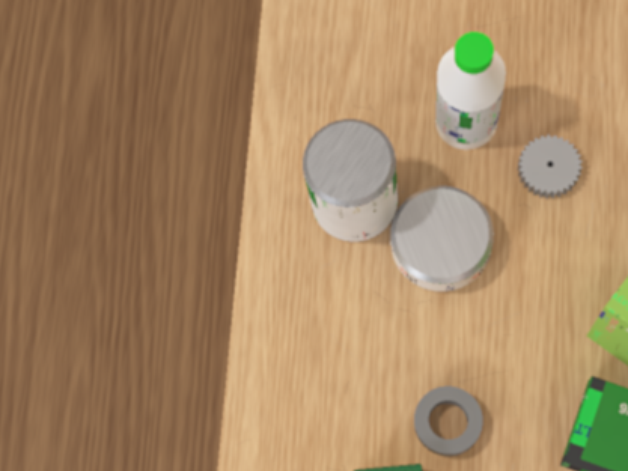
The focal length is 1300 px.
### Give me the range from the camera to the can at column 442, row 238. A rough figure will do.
108 cm

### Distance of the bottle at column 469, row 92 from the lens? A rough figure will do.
103 cm

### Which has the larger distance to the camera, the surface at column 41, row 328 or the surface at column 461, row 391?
the surface at column 41, row 328

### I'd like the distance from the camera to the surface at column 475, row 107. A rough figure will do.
104 cm

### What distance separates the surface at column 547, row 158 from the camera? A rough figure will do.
112 cm

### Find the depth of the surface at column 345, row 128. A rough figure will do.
104 cm

